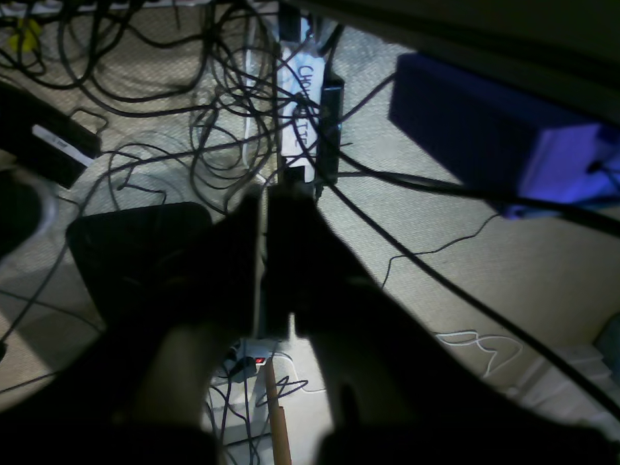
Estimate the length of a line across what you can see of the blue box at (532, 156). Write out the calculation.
True span ≈ 3.6 cm
Endpoints: (518, 194), (552, 103)
Apparent span = √((552 - 518)² + (194 - 103)²) = 97 px
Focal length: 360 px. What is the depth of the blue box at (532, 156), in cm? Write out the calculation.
Depth = focal length × true span / apparent span = 360 × 3.6 / 97 = 13.4 cm
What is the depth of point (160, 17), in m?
0.572
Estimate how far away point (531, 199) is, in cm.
14.1
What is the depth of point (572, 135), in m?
0.127
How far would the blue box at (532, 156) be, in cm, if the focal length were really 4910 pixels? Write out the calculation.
Depth = focal length × true span / apparent span = 4910 × 3.6 / 97 = 182.2 cm
